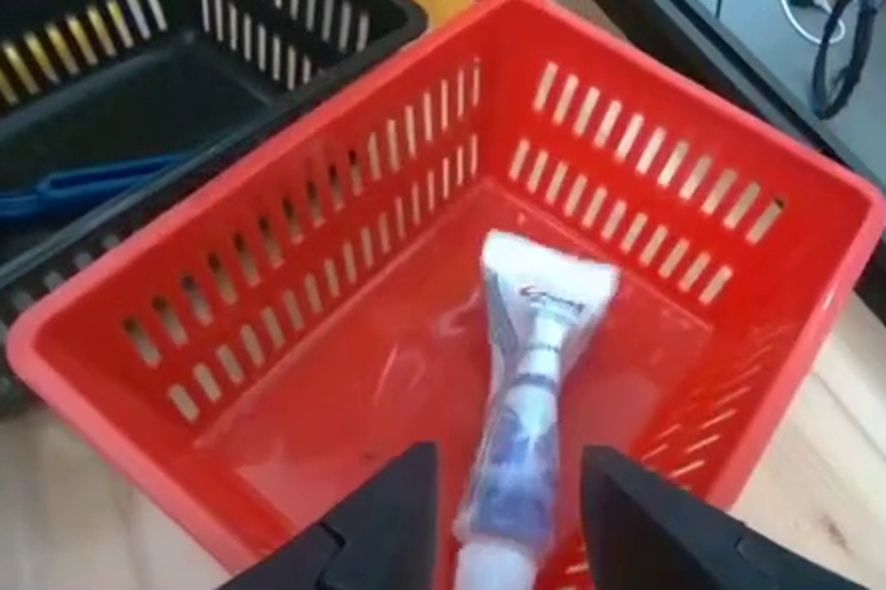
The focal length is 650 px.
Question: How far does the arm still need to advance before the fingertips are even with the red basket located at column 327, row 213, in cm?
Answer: 6.1

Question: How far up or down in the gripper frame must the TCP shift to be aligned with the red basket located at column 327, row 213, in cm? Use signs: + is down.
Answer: -3.4

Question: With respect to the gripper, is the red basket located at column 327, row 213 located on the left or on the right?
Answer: left

